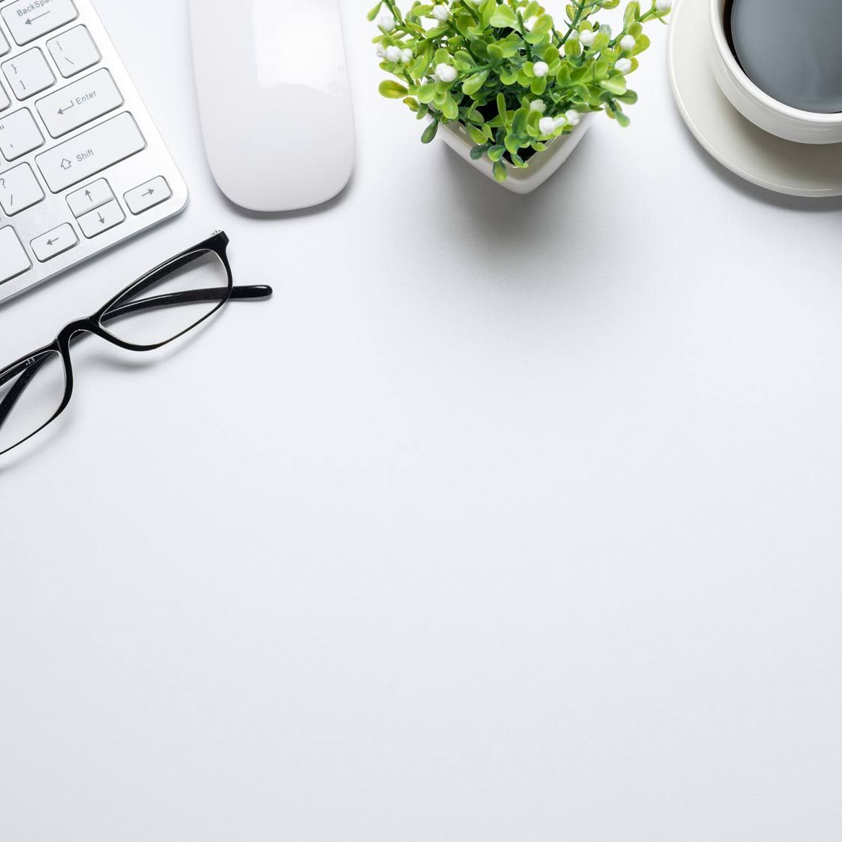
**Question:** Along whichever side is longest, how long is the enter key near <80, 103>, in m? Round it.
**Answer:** 0.03

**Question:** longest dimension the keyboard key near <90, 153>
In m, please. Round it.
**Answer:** 0.04

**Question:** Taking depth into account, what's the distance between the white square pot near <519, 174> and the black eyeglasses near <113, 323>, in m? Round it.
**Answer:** 0.16

